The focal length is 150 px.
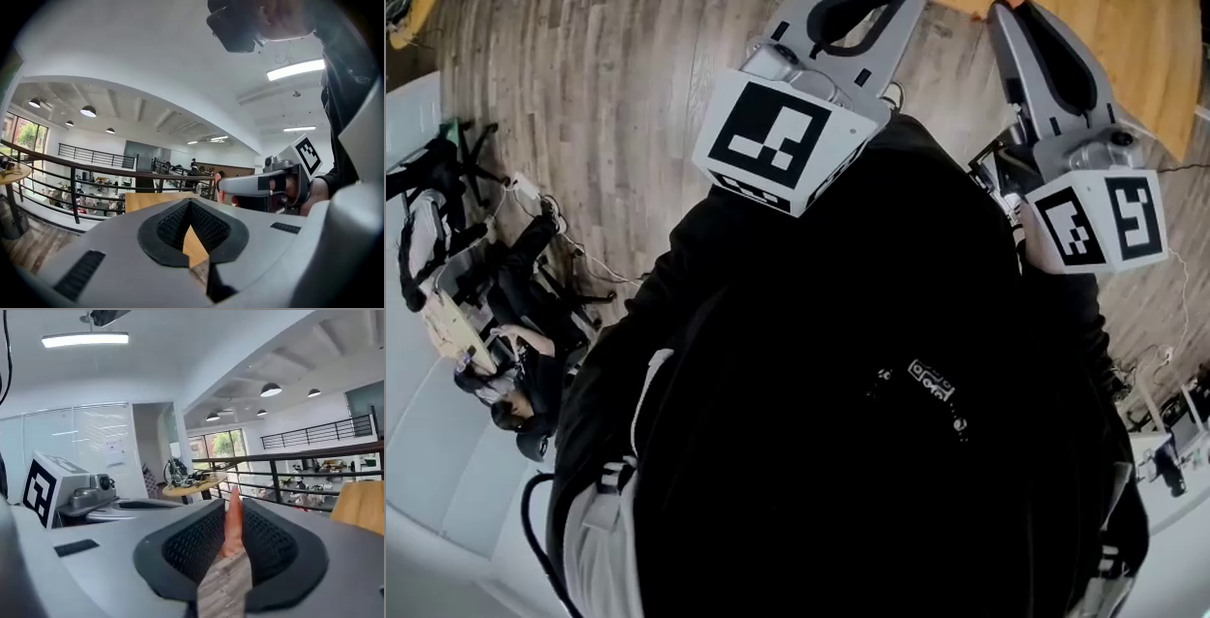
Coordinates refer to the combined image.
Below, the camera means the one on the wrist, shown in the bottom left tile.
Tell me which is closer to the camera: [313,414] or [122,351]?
[122,351]

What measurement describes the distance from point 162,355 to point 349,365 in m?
6.081

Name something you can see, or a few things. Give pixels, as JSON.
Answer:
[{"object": "shrimp", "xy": [232, 536]}]

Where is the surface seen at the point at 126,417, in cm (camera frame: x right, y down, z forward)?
(-122.8, -79.9, 260.4)

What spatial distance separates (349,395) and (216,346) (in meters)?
5.579

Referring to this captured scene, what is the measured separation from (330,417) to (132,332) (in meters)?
6.681

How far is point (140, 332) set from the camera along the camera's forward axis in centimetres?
207.6

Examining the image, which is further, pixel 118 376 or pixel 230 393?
pixel 230 393

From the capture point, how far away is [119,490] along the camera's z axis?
8.658ft

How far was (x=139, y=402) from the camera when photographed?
2.654 meters

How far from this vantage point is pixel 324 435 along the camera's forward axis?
13.612 ft

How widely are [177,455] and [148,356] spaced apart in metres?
2.191

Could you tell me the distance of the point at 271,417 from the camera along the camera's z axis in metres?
6.311

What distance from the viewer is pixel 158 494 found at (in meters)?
4.570

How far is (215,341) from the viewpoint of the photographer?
1584 mm

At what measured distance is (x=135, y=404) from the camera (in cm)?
265.4

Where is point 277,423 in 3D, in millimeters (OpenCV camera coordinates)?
(4112, -1883, 6122)
